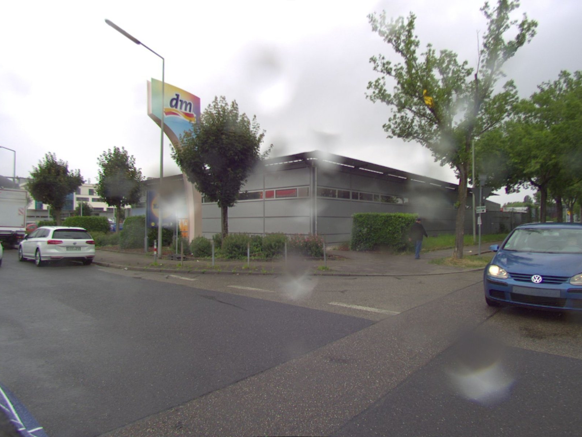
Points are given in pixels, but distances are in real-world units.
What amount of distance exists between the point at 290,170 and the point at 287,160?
68cm

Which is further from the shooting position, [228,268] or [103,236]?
[103,236]

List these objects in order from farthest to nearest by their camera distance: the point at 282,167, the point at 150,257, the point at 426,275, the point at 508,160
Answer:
the point at 508,160 → the point at 282,167 → the point at 150,257 → the point at 426,275

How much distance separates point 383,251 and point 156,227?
11.1 metres

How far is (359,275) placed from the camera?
1040 cm

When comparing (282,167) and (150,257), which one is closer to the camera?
(150,257)

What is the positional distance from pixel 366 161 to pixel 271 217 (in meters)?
6.57

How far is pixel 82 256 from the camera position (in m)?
13.5

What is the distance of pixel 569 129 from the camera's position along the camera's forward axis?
21159 millimetres

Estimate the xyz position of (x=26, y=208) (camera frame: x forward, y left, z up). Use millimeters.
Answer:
(22534, 16347, 603)

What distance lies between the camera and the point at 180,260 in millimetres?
14418

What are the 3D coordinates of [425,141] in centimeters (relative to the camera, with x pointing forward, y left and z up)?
(1441, -537, 298)

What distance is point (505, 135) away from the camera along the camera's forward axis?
96.3 ft

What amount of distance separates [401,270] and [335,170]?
36.1ft

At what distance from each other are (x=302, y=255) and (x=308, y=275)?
3.87m

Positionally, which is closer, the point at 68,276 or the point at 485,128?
the point at 68,276

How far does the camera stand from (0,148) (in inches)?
1355

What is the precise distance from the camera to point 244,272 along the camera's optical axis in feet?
36.1

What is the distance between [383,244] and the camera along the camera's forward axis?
16.8 m

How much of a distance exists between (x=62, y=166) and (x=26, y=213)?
1120 centimetres

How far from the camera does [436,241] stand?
19.4 meters

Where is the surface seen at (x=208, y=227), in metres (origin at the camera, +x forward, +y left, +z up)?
(26.63, 6.05, -0.61)

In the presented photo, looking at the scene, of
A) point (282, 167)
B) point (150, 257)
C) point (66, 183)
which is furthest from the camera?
point (66, 183)
